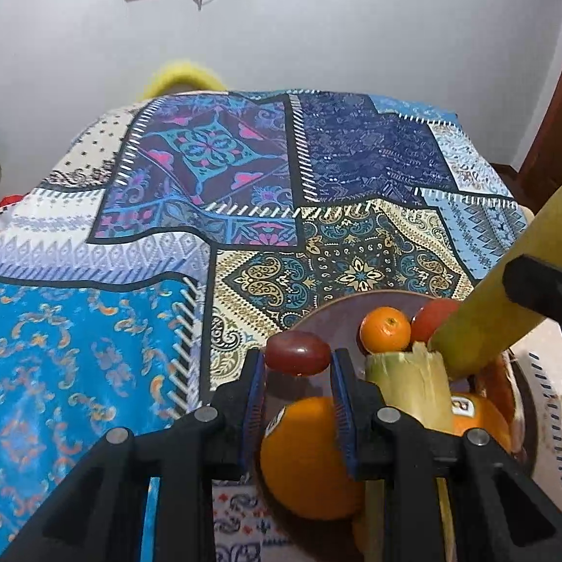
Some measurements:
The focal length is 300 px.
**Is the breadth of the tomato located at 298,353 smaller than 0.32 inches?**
No.

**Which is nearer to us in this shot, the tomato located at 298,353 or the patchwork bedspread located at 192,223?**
The tomato.

